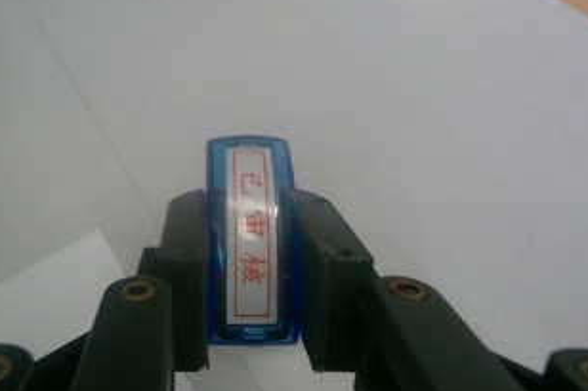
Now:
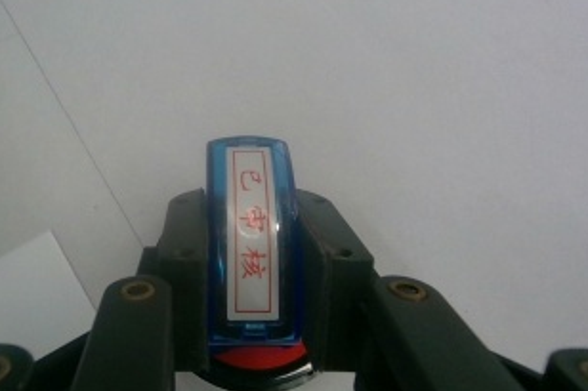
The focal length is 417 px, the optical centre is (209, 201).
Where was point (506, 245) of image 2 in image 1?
[458, 237]
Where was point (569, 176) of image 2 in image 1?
[511, 183]
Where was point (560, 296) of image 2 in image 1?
[502, 276]
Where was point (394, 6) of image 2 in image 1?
[367, 56]
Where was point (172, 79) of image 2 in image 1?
[192, 116]
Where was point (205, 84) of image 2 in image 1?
[217, 120]
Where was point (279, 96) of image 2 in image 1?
[275, 127]
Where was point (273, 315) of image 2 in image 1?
moved
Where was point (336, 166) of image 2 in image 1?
[320, 179]
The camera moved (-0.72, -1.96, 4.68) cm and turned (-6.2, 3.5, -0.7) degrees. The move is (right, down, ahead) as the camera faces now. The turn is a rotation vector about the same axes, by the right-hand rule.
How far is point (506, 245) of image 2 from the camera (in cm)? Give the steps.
Match in image 1: (458, 237)
Lens distortion: small
With the camera's turn undone = (458, 237) rotated by (6.2, -3.5, 0.7) degrees = (424, 194)
Disparity in x = 424 − 506 = -82 px
Pixels from centre = 424 − 209 = 215 px
Depth = (focal length × move right − pixels from centre × move ahead) ÷ disparity = (417 × (-0.72) − 215 × 4.68) ÷ (-82) = (-300.24 − 1006.2) ÷ (-82) = -1306.44 ÷ (-82) = 15.9 cm
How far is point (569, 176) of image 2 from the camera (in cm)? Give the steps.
Match in image 1: (511, 183)
Lens distortion: small
With the camera's turn undone = (511, 183) rotated by (6.2, -3.5, 0.7) degrees = (477, 143)
Disparity in x = 477 − 569 = -92 px
Pixels from centre = 477 − 209 = 268 px
Depth = (focal length × move right − pixels from centre × move ahead) ÷ disparity = (417 × (-0.72) − 268 × 4.68) ÷ (-92) = (-300.24 − 1254.24) ÷ (-92) = -1554.48 ÷ (-92) = 16.9 cm
